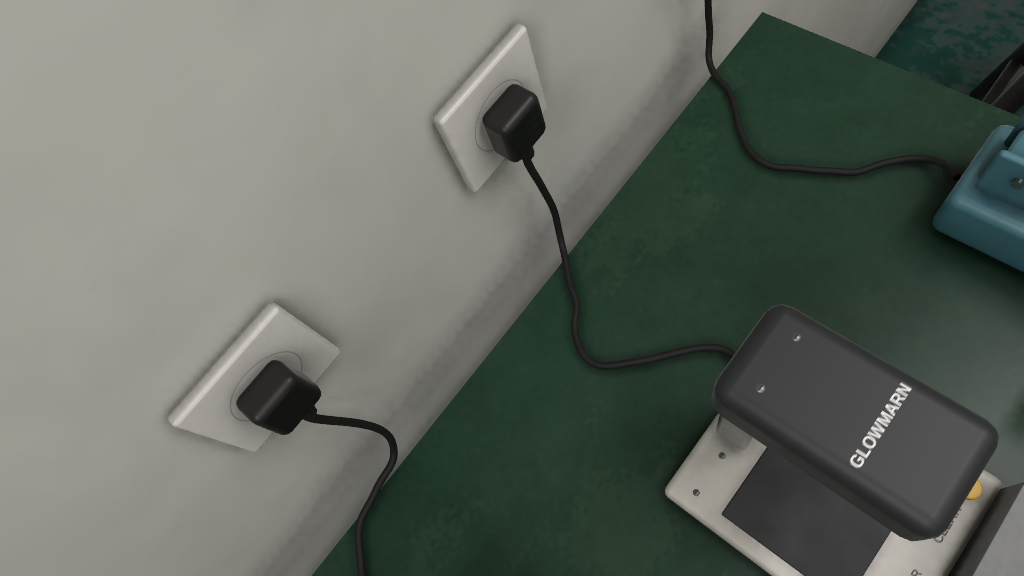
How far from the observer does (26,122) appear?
0.25 meters

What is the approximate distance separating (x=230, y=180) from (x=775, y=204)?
0.43 meters

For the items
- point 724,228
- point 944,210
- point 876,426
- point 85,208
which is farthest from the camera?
point 724,228

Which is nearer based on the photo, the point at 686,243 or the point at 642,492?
the point at 642,492

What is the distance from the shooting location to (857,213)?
563mm

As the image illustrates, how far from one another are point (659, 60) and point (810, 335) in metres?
0.37

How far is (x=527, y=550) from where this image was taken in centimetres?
51.8

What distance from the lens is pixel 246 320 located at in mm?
390

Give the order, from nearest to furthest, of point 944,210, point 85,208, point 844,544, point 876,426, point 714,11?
point 85,208
point 876,426
point 844,544
point 944,210
point 714,11

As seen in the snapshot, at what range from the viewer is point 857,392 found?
1.091 ft

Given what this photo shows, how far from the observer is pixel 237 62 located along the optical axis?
0.981ft

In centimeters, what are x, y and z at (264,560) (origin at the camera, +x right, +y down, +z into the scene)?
(-19.6, 21.6, 55.7)

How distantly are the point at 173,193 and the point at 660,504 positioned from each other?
0.38m

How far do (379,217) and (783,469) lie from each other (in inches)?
12.67

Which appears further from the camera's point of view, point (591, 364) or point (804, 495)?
point (591, 364)

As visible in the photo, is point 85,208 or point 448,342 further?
point 448,342

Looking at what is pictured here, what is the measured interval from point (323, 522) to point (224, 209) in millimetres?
359

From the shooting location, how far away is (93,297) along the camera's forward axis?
30.6cm

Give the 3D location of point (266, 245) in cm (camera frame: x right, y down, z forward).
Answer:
(-12.9, -2.2, 37.1)

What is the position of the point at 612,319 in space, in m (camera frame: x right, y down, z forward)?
(0.082, 0.026, 0.572)

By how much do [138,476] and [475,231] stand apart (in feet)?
0.90

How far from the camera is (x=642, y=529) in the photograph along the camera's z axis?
1.662ft

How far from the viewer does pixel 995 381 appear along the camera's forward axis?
1.626 feet
